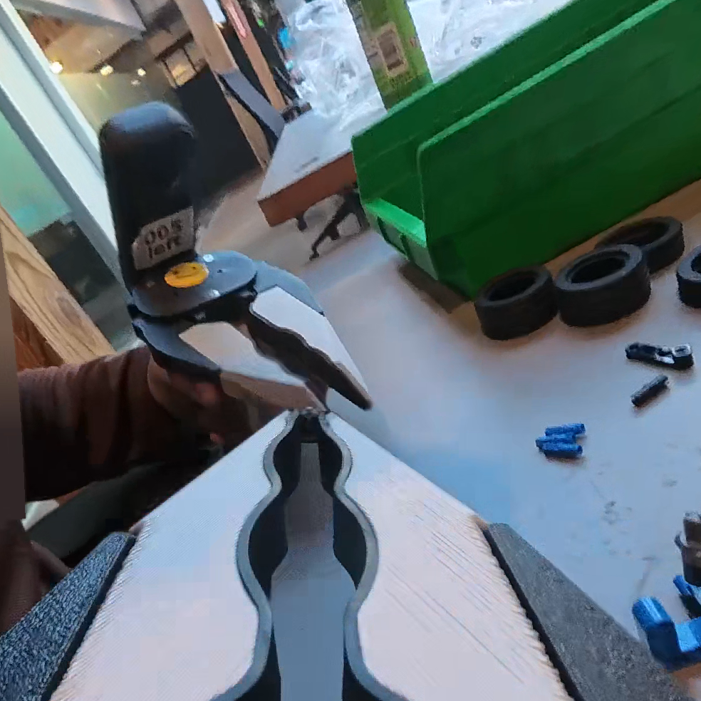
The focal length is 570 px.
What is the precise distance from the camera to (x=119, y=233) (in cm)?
32.6

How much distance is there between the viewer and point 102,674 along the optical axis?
0.062m

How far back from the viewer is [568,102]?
1.194 ft

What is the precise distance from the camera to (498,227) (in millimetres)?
384

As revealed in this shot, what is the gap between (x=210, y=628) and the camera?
0.070m

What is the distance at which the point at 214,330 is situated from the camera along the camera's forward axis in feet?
1.008

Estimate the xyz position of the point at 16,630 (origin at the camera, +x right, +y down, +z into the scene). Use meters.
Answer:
(-0.045, 0.038, 0.068)

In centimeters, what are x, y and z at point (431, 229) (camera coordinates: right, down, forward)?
(4.6, -6.6, 37.4)

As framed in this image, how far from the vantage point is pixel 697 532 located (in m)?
0.142

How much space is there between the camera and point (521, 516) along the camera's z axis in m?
0.221

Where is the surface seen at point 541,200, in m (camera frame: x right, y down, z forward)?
(0.113, -0.083, 0.384)

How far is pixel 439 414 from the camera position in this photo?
1.014ft
